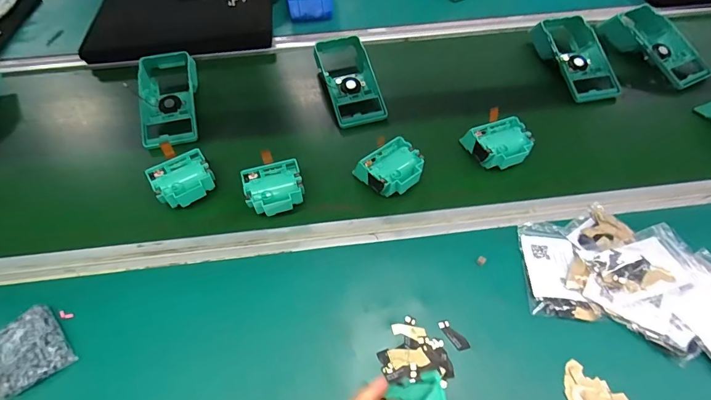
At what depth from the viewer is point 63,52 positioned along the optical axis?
72.0 cm

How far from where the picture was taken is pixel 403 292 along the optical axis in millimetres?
428

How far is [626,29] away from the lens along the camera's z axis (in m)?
0.67

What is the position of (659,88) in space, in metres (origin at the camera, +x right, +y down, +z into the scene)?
(0.520, -0.190, 0.653)

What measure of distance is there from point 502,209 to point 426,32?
1.416ft

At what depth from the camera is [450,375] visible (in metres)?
0.38

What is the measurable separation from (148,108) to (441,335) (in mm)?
543

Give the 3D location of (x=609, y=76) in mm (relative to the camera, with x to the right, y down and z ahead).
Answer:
(416, -204, 627)

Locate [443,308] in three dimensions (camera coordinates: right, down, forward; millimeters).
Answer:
(97, 119, 417)

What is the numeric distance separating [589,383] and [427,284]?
0.588 feet

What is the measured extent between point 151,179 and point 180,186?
1.70 inches

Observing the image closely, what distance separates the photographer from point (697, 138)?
593 millimetres

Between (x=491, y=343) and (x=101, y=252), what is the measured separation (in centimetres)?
46.2

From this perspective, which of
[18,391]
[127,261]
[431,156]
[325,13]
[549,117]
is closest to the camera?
[18,391]

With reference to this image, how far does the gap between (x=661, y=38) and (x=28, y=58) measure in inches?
45.06

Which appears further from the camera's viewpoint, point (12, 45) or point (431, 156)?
point (12, 45)

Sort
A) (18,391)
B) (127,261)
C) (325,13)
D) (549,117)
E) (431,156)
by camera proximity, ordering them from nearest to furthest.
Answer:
1. (18,391)
2. (127,261)
3. (431,156)
4. (549,117)
5. (325,13)

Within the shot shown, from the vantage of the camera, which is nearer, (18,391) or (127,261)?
(18,391)

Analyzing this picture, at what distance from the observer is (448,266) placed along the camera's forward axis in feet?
1.46

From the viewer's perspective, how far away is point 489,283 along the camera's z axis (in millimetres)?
431

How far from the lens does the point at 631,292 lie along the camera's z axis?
411 millimetres

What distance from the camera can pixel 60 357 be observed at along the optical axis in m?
0.39

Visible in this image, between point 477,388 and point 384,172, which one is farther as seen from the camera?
point 384,172
